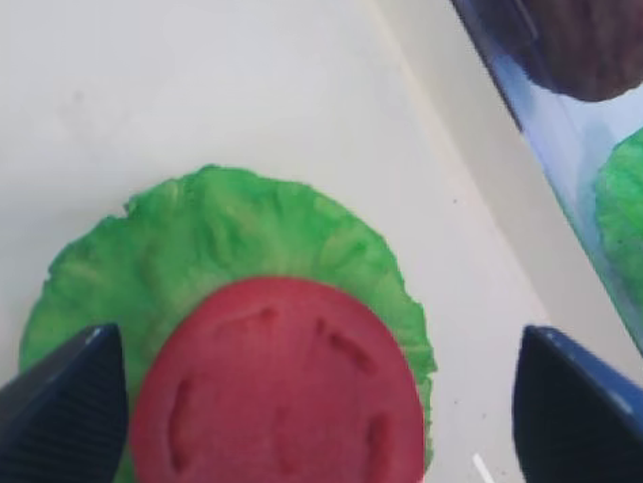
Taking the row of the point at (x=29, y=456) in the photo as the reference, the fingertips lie above it.
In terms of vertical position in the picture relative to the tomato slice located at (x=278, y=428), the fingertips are further up.
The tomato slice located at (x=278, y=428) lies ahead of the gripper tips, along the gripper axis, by 1.3 in.
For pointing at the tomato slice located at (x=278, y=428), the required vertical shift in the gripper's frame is down.
